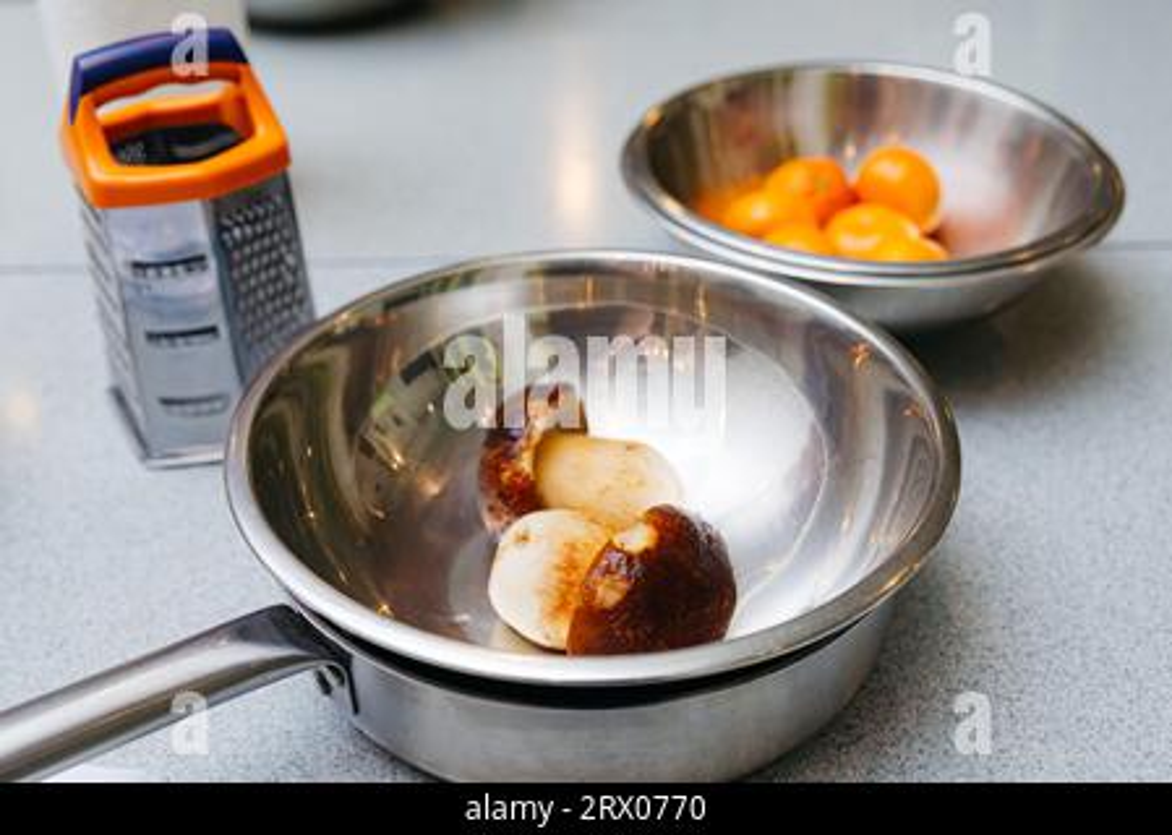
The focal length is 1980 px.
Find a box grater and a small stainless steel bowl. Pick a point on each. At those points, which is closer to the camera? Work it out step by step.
Box grater: pixel (186, 233), depth ~ 80.8 cm
Small stainless steel bowl: pixel (852, 116), depth ~ 105.8 cm
Compare the depths: 80.8 < 105.8
Closer: box grater
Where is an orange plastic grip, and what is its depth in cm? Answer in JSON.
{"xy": [165, 113], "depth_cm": 83.5}
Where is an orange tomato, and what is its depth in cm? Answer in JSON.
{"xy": [766, 212], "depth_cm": 93.9}
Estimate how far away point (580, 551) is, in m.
0.72
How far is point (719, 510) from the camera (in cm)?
79.5
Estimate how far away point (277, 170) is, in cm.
81.8
